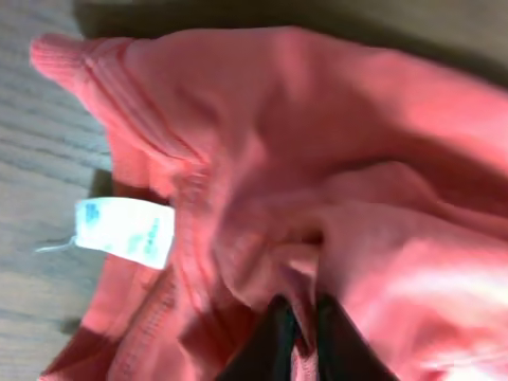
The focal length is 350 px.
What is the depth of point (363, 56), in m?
0.117
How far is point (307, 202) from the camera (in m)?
0.121
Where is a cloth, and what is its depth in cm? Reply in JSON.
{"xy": [370, 181], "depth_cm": 12.9}
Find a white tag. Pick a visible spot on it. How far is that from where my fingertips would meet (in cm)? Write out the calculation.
Where the fingertips would meet: pixel (301, 312), depth ≈ 9.5 cm
White tag: pixel (124, 225), depth ≈ 13.5 cm
Ahead = object depth - fingertip depth = 13.5 - 9.5 = 4.0 cm
Right of the fingertips ≈ -7.0 cm
Down from the fingertips ≈ -2.0 cm
Straight-line distance = sqrt(ahead^2 + right^2 + down^2) = sqrt(4.0^2 + (-7.0)^2 + (-2.0)^2) = 8.3 cm
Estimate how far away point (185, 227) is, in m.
0.129
